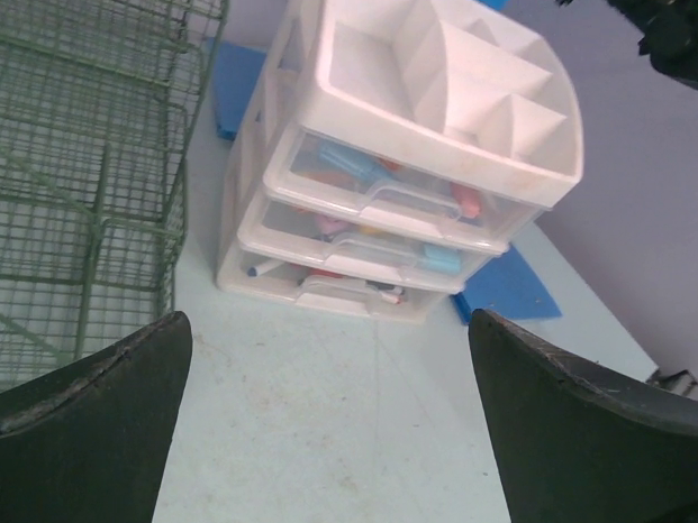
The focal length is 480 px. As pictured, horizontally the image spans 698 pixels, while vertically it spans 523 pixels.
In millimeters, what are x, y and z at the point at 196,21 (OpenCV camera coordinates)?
(-213, -333, 662)

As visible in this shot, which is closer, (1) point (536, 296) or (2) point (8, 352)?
(2) point (8, 352)

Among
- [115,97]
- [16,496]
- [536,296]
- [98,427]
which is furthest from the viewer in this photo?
[536,296]

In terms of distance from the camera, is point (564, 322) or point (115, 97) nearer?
point (115, 97)

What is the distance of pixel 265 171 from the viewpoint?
0.35 m

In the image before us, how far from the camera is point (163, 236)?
447mm

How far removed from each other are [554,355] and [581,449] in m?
0.03

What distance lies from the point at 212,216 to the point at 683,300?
2.234ft

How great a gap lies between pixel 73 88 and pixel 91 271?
244 millimetres

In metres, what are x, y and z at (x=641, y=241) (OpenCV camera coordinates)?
(0.444, -0.030, 0.745)

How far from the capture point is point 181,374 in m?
0.14

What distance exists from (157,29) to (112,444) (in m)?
0.67

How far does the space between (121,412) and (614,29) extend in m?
0.84

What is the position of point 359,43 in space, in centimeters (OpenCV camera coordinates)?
(0.8, -18.4, 40.7)

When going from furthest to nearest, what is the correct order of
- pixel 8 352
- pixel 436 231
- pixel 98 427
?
pixel 436 231
pixel 8 352
pixel 98 427

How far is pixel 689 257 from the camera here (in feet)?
2.31

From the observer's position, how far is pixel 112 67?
0.54 m

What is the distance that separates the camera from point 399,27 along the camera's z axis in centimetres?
42.4

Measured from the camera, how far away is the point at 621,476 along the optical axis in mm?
72

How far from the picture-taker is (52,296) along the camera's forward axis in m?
0.37

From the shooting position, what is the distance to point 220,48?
666 mm

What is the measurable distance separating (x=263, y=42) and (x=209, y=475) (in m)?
0.64

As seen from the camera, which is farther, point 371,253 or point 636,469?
point 371,253
